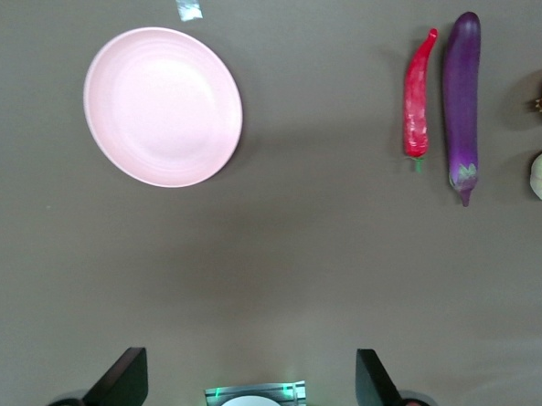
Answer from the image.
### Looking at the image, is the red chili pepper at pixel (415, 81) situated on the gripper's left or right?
right

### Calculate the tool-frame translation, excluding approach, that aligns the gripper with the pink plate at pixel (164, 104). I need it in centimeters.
13.7 to the left, then 19.1 up

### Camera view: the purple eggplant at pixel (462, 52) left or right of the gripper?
right

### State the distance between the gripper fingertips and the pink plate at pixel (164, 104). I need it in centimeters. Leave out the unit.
39.5

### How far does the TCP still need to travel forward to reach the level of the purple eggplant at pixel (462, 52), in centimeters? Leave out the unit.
28.0

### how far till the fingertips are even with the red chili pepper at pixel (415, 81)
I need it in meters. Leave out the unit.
0.307

